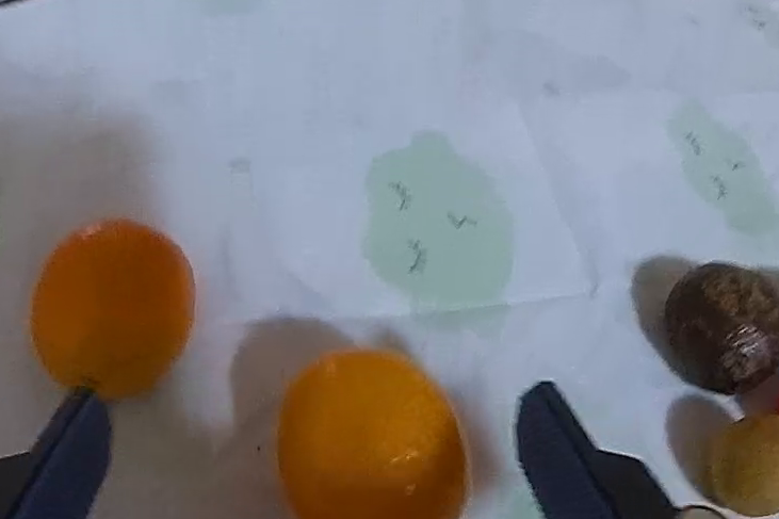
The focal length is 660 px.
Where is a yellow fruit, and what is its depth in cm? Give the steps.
Pixel: (370, 437)
Opposite edges: (278, 454), (465, 454)
Apparent span = 465 - 278 = 187 px
Actual span ≈ 3.5 cm
Depth = focal length * actual span / apparent span = 660 * 3.5 / 187 = 12.4 cm
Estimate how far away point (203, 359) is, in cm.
15.5
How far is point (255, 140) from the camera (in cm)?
20.4
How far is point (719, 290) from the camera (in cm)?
15.2
